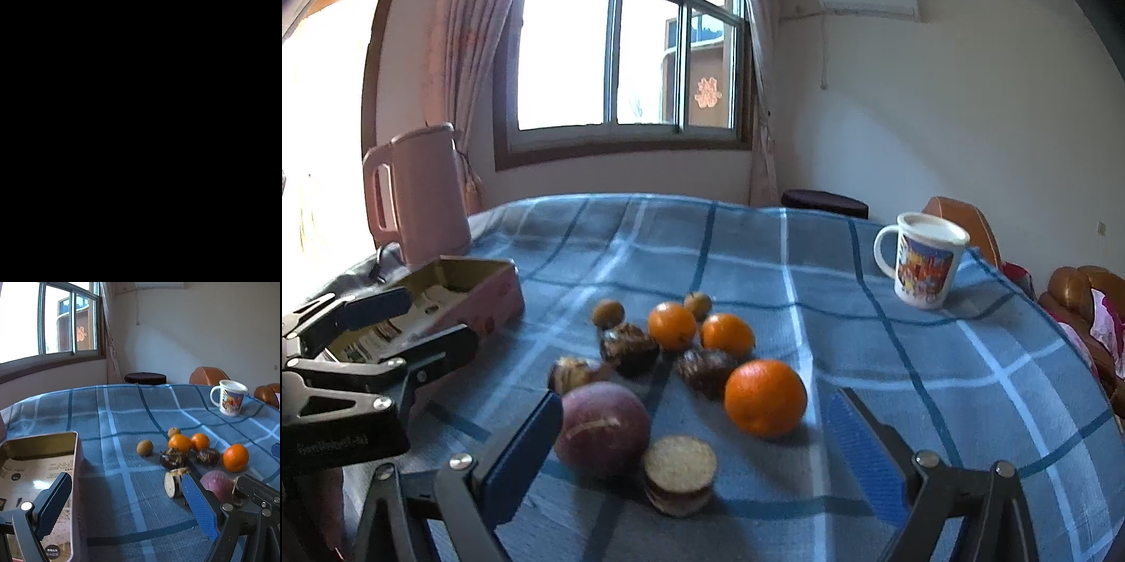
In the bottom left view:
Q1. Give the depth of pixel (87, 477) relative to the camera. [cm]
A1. Roughly 20.3 centimeters.

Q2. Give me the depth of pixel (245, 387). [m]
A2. Roughly 0.407 meters.

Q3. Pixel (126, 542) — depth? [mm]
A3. Roughly 118 millimeters.

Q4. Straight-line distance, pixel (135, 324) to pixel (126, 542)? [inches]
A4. Roughly 109.3 inches.

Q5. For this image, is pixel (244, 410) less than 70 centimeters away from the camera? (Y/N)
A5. Y.

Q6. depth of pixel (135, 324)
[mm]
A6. Roughly 2257 millimeters.

